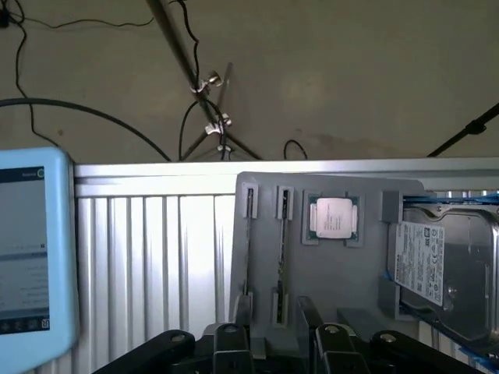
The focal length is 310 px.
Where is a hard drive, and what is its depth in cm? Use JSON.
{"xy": [442, 247], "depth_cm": 23.8}
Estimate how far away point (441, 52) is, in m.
1.240
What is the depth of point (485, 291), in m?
0.196
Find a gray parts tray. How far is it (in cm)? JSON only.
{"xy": [335, 272], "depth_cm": 33.2}
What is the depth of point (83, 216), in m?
0.340
